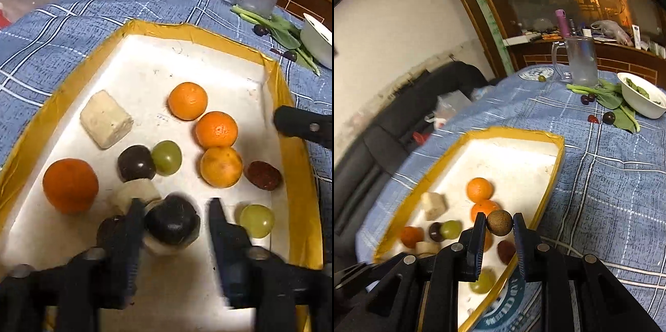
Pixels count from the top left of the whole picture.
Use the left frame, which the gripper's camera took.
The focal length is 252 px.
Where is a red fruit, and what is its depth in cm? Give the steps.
Pixel: (263, 175)
Edge pixels: (257, 187), (271, 165)
Size in the image = sqrt((271 - 257)^2 + (187 - 165)^2) = 26 px
Physical size ≈ 2.1 cm
Depth = focal length * physical size / size in the image = 252 * 2.1 / 26 = 20.4 cm
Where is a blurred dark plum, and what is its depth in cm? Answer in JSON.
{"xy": [173, 220], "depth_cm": 11.1}
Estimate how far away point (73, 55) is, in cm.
24.5
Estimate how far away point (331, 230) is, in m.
0.193
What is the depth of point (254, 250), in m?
0.079
